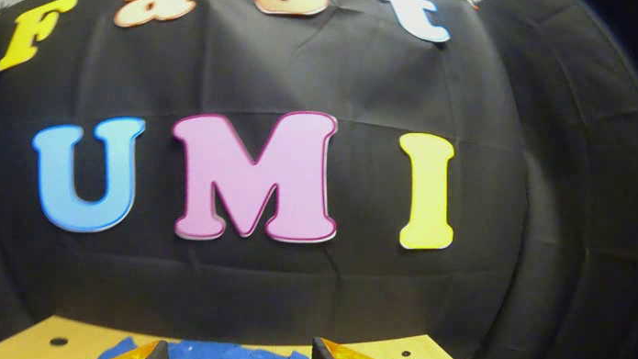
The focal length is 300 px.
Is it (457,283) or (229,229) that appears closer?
(229,229)

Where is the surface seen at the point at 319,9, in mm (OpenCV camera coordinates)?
(45, -542, 707)

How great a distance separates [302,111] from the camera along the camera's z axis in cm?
63.9

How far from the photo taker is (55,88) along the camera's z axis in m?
0.52

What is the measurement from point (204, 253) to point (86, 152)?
401 millimetres

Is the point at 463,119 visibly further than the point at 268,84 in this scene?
Yes

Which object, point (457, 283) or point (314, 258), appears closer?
point (314, 258)

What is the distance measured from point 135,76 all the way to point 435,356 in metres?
1.07

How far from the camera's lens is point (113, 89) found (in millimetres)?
557

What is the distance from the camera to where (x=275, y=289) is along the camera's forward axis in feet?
2.02

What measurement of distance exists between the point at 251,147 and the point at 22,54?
0.81 meters

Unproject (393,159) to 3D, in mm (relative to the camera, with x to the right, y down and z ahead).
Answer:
(176, -56, 674)

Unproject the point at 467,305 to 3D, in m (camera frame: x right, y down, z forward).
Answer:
(0.466, 0.375, 0.712)

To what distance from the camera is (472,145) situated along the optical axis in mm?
736

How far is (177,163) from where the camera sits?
0.58 meters

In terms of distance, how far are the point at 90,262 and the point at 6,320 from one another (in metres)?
0.45

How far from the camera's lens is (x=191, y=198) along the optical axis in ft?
1.91

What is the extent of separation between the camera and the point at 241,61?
0.62 metres

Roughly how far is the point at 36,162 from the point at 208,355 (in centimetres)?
71.1

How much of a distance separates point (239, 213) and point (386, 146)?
14.76 inches

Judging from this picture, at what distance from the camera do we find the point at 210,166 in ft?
1.93
